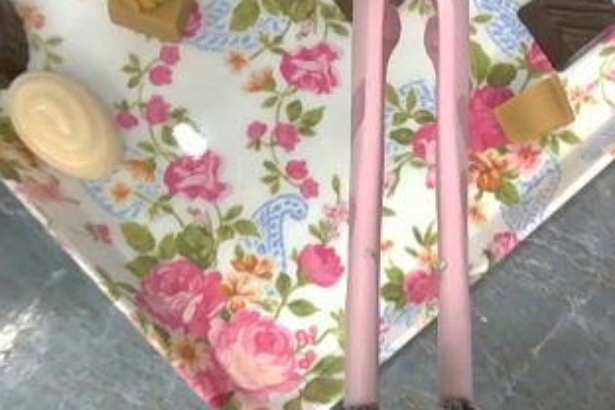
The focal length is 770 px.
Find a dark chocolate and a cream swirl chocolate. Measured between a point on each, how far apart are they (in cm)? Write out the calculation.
Dark chocolate: pixel (574, 12), depth ≈ 26.0 cm
Cream swirl chocolate: pixel (62, 123), depth ≈ 23.5 cm
Gap across the image ≈ 16.8 cm
Depth gap = 26.0 − 23.5 = 2.5 cm
Distance = √(gap across the image² + depth gap²) = √(16.8² + 2.5²) = 17.0 cm
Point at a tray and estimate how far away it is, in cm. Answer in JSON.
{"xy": [211, 239], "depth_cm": 25.6}
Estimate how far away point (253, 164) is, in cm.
25.8
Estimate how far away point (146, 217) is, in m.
0.253
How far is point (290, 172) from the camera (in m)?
0.260
